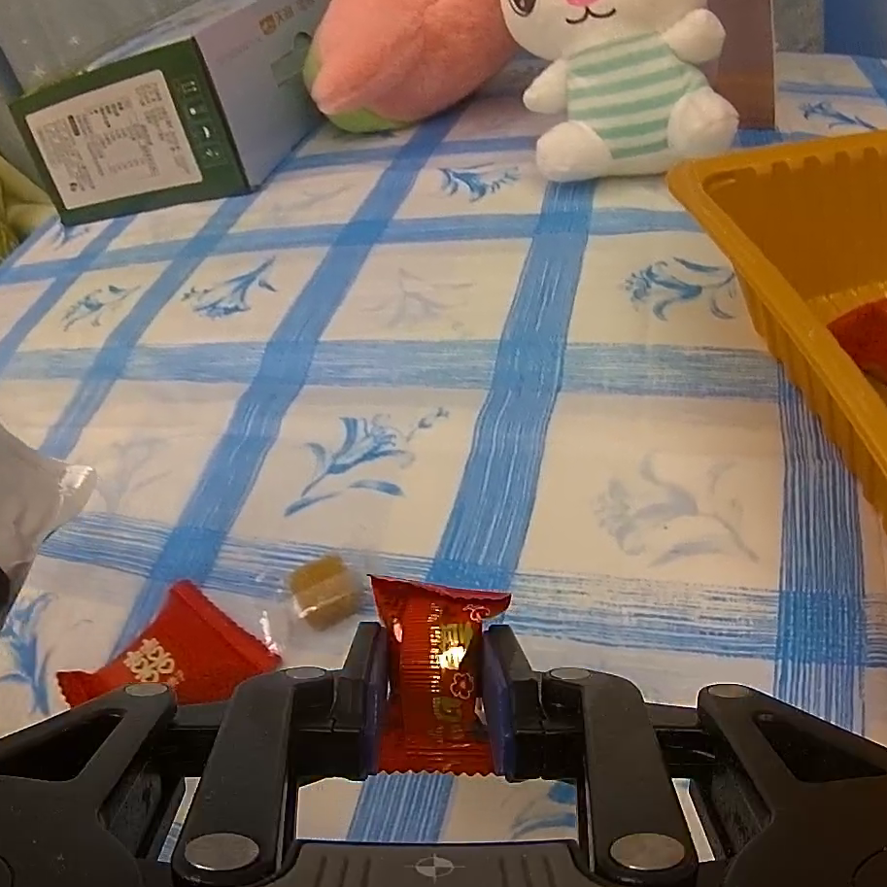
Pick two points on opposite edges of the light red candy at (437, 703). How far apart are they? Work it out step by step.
Actual span ≈ 3.8 cm
Opposite edges: (436, 773), (441, 586)
Apparent span = √((441 − 436)² + (773 − 586)²) = 187 px
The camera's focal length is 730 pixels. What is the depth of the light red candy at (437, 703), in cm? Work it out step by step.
Depth = focal length × actual span ÷ apparent span = 730 × 3.8 ÷ 187 = 14.8 cm
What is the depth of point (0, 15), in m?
0.940
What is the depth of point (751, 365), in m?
0.272
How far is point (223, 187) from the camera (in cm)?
48.7
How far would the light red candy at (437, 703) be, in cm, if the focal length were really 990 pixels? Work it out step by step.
Depth = focal length × actual span ÷ apparent span = 990 × 3.8 ÷ 187 = 20.1 cm
